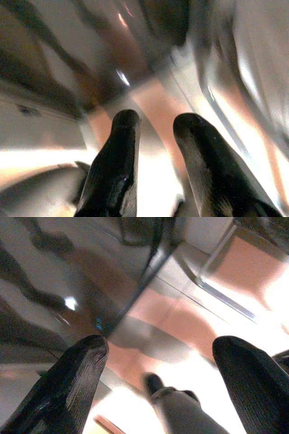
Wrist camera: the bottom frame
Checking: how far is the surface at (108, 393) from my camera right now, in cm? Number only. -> 66.8
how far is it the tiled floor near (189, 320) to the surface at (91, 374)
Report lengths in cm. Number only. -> 66.5
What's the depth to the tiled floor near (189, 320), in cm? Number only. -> 71.5
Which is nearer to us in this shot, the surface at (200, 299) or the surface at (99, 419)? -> surface at (99, 419)
